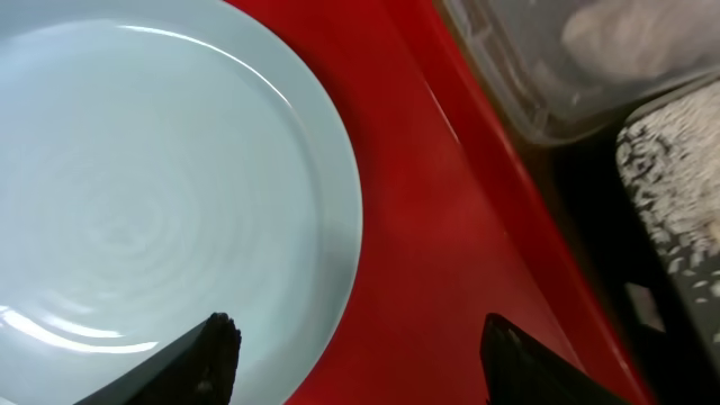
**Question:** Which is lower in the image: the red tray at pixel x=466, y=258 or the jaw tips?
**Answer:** the jaw tips

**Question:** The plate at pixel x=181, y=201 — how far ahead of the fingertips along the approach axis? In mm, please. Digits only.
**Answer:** 63

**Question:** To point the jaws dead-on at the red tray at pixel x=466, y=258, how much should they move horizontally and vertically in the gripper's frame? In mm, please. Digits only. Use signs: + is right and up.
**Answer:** [50, -26]

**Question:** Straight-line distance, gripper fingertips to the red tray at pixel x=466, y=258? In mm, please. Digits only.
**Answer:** 91

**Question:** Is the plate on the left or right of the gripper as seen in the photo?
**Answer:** left

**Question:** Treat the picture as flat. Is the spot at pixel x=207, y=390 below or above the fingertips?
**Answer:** below

